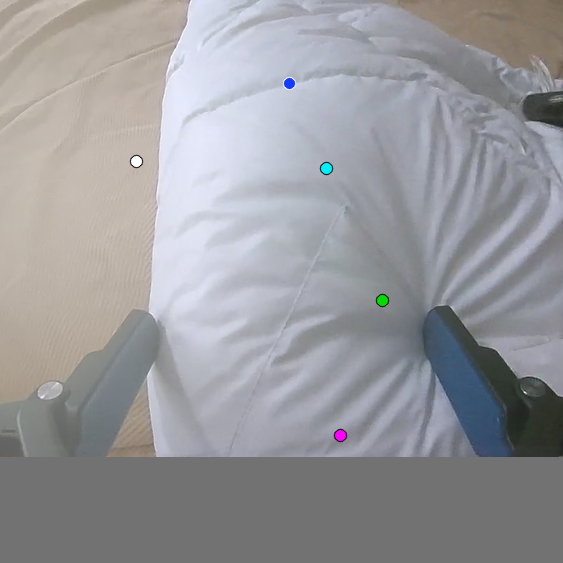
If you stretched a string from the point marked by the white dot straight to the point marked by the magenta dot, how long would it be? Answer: I get 19.9 centimetres.
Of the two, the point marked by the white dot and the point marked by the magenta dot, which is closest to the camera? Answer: It's the point marked by the magenta dot.
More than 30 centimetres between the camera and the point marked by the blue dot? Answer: No.
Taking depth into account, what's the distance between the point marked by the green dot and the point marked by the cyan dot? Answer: About 4.3 centimetres.
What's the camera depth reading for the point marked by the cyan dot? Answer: That's 11.1 centimetres.
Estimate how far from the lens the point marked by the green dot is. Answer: That's 9.7 centimetres.
